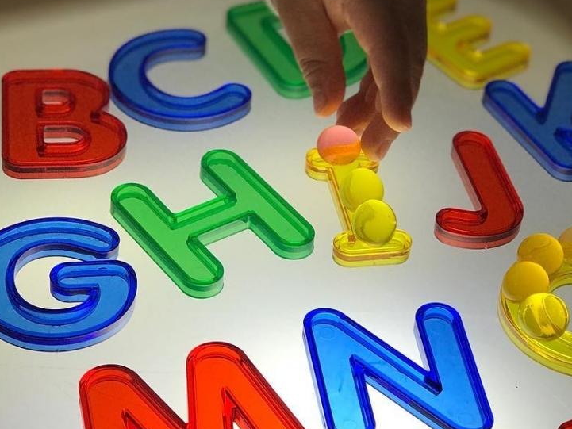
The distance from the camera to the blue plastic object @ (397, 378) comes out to 0.631 meters.
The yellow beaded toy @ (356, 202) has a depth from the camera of 0.691 meters.
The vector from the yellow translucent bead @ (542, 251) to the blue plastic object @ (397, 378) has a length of 0.080 meters.
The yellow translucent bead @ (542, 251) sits 0.669 meters from the camera.
